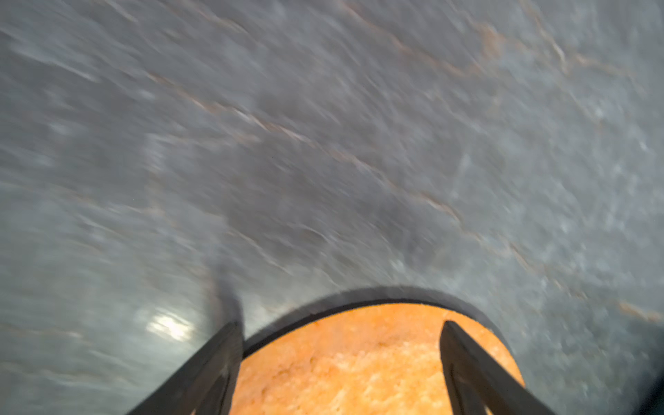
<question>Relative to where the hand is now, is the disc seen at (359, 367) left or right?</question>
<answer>Right for the disc seen at (359, 367).</answer>
